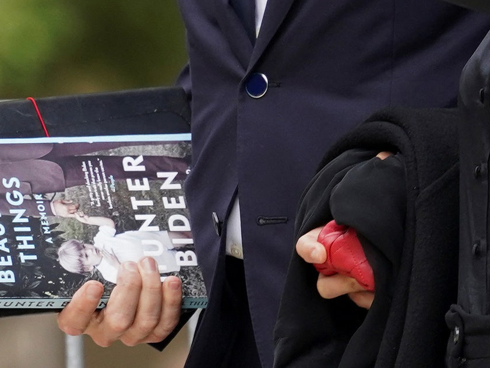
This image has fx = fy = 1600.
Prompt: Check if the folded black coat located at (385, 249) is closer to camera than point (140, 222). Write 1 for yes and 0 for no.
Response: 1

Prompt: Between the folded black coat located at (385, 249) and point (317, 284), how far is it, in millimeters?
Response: about 89 mm

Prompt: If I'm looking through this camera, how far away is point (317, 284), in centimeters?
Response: about 144 cm

